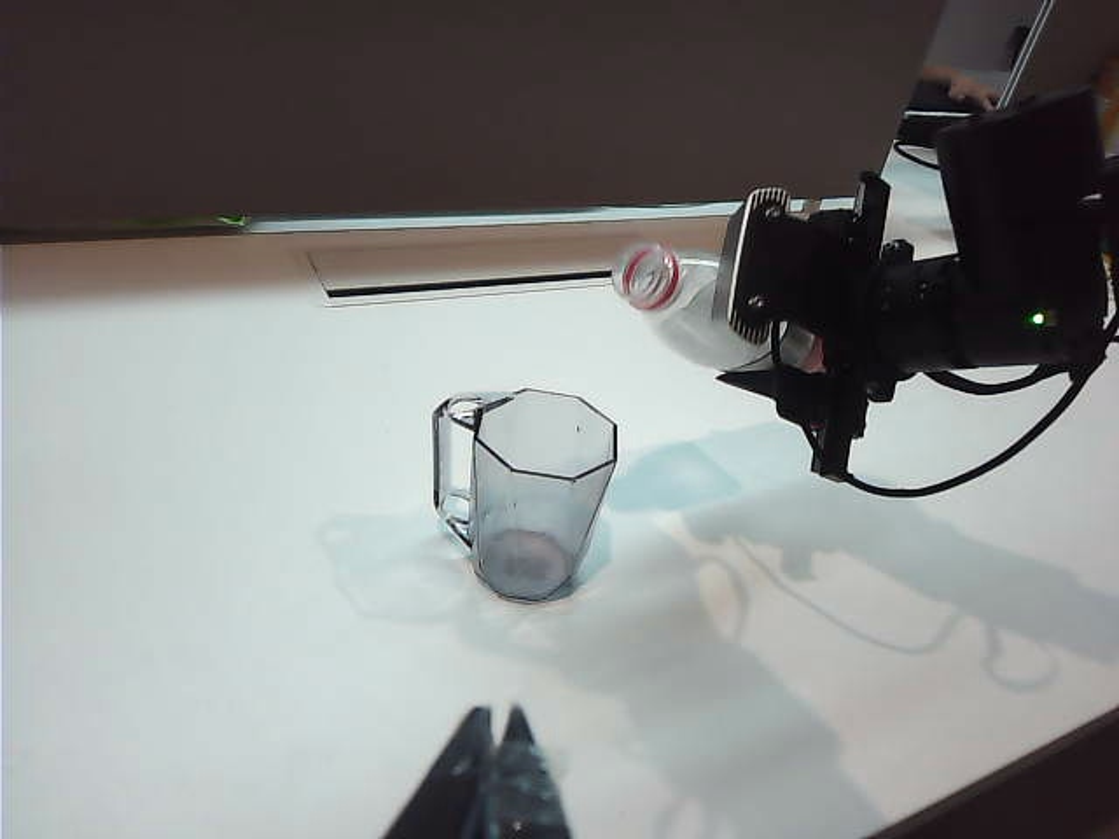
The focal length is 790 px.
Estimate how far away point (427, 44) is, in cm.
75.7
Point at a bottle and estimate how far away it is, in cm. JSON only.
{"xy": [667, 284], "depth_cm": 40.9}
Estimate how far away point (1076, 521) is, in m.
0.615
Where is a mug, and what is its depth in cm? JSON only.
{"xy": [521, 507], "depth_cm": 42.4}
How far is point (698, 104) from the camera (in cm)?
92.5
